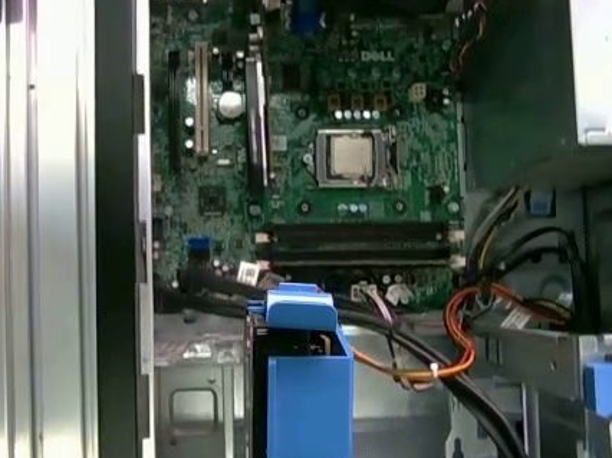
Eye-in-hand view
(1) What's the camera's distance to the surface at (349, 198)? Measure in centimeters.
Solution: It's about 44.9 centimeters away.
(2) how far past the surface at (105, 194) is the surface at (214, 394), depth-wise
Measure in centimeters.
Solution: Estimated 15.8 centimeters.
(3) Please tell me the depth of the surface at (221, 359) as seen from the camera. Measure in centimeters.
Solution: Looks like 28.6 centimeters.
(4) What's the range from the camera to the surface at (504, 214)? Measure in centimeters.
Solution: 44.5 centimeters from the camera.
